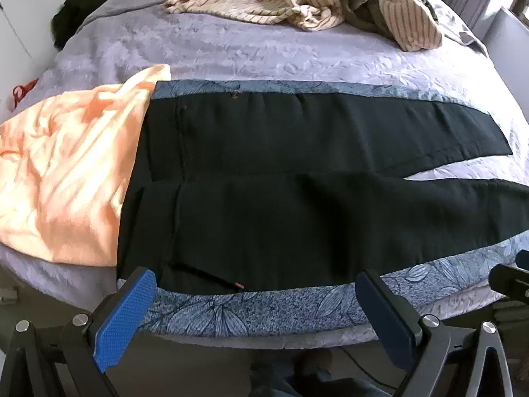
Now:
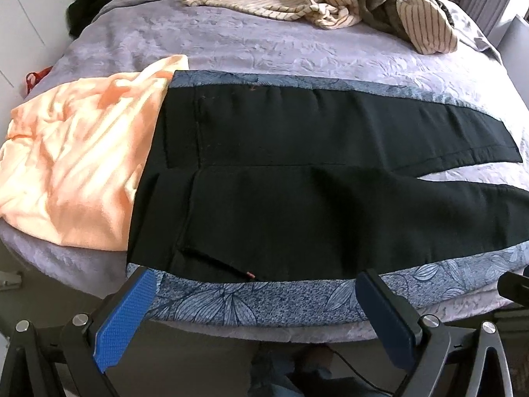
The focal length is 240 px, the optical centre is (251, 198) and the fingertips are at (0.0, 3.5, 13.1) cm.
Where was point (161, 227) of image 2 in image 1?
[148, 241]
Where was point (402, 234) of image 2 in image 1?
[392, 236]
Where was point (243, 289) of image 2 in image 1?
[232, 300]
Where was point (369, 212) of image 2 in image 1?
[356, 216]
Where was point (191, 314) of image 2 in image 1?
[183, 327]
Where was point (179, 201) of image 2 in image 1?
[166, 213]
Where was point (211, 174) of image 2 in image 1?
[196, 186]
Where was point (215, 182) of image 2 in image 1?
[201, 194]
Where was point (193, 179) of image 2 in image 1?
[178, 192]
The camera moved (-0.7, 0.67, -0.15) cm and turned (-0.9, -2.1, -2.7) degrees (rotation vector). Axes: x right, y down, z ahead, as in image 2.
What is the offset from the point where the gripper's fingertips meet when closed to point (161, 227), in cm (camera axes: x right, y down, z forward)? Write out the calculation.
Same point in image 1: (148, 241)
Lens distortion: small
Corrected for the turn = (148, 241) rotated by (0.9, 2.1, 2.7) degrees = (157, 232)
Shift in y = 232 - 227 = 5 px, too small to triangulate
Depth by eye: about 25.4 cm
Right of the camera: about -10.2 cm
Down from the camera: about 3.2 cm
Offset = (right, down, depth) - fingertips = (-10.2, 3.2, 25.4) - (0.0, 3.5, 13.1) = (-10.2, -0.3, 12.3) cm
Would closing now pinch that exact spot? no
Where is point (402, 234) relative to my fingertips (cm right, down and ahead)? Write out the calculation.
Same point in image 1: (392, 236)
Lens distortion: too large to triangulate
Depth by eye: about 24.6 cm
Right of the camera: about 18.2 cm
Down from the camera: about 4.3 cm
Offset = (right, down, depth) - fingertips = (18.2, 4.3, 24.6) - (0.0, 3.5, 13.1) = (18.2, 0.8, 11.5) cm
Would closing now pinch that exact spot? no
